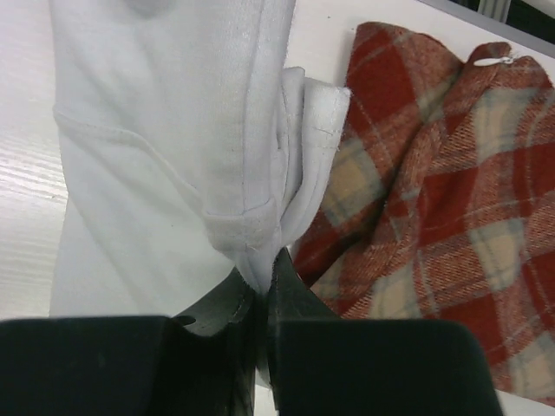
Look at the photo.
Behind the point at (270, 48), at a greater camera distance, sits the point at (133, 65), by three inches.
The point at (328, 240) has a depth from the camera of nine inches.
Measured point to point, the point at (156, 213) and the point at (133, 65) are three inches apart.
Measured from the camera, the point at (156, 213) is eight inches away.
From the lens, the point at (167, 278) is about eight inches away.
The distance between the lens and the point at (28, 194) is eight inches.
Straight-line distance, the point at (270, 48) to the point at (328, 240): six inches.
